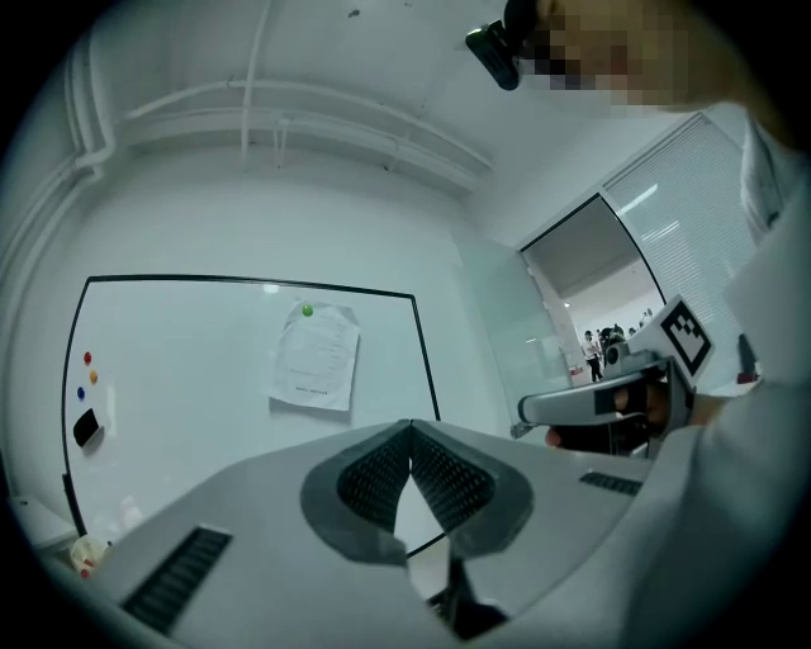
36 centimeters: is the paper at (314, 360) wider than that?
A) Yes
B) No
B) No

